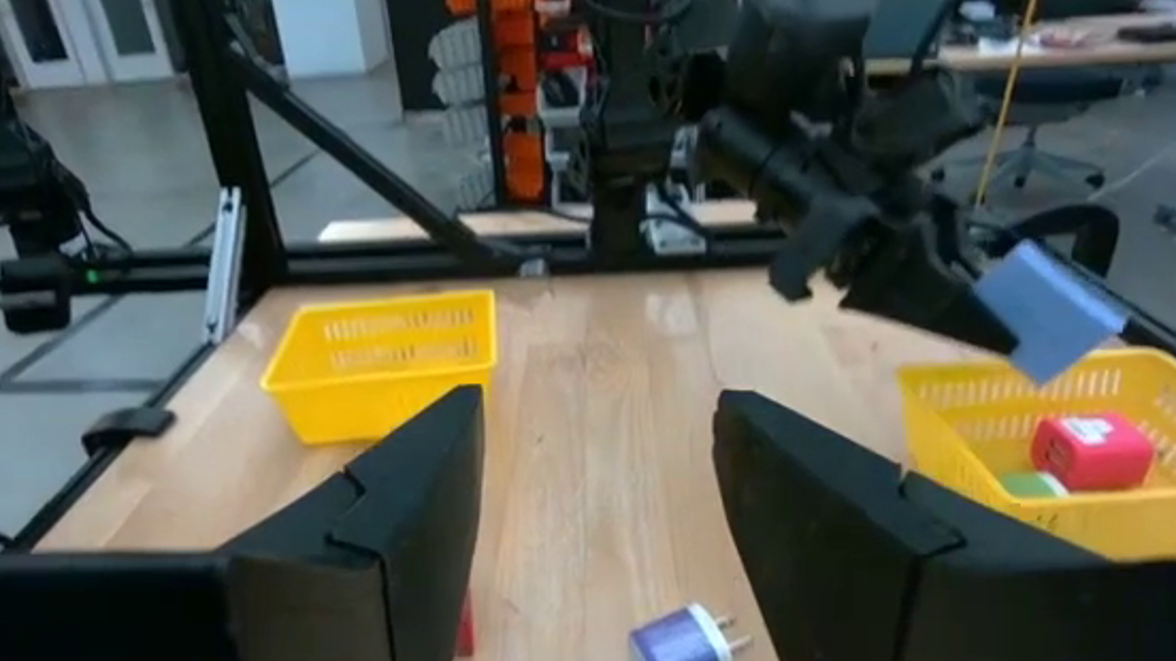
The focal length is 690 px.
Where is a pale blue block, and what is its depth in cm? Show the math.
Location: (1044, 301)
Edges: (1004, 259), (1083, 354)
Apparent size = sqrt((1083 - 1004)**2 + (354 - 259)**2) = 124 px
Real size ~ 5.4 cm
Depth = focal length * real size / apparent size = 690 * 5.4 / 124 = 30.0 cm
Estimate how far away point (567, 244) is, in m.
0.699
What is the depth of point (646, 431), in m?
0.451
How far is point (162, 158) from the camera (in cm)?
382.7
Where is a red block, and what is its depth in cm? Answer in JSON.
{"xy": [1091, 448], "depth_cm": 35.8}
